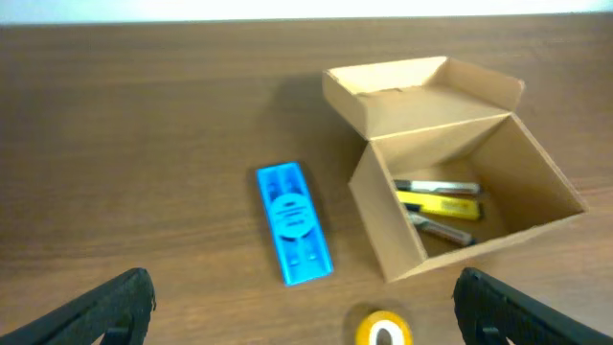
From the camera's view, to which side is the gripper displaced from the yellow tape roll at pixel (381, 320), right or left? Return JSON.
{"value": "left"}
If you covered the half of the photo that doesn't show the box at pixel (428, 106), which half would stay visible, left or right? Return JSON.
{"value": "right"}
